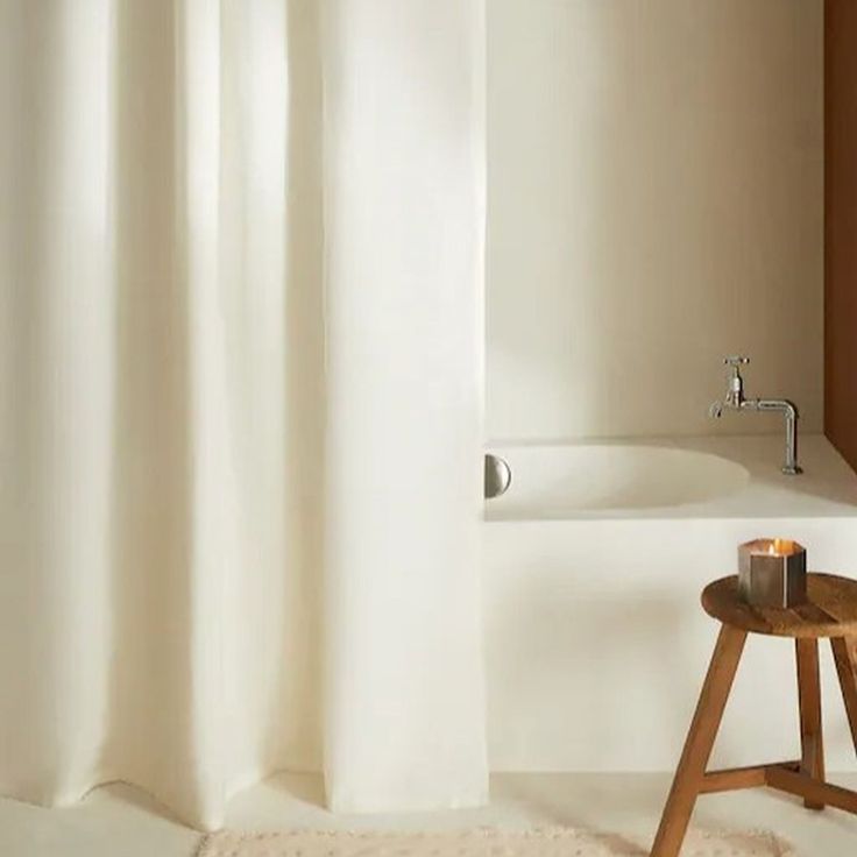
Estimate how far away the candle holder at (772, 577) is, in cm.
240.8
